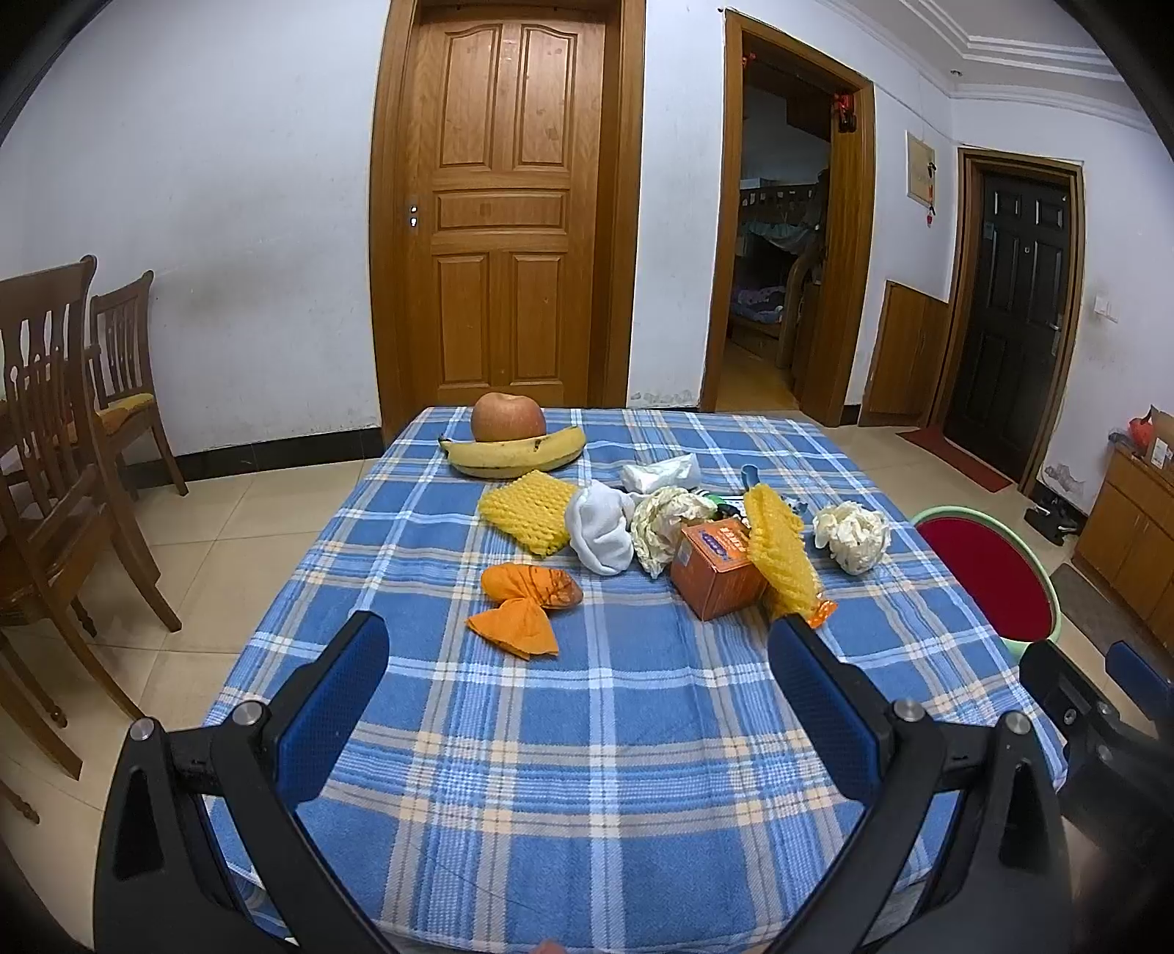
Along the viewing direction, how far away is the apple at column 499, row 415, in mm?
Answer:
426mm
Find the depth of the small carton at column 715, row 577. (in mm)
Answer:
251mm
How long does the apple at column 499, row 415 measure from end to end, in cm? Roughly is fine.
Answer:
7cm
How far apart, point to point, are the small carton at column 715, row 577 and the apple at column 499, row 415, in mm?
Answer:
265mm
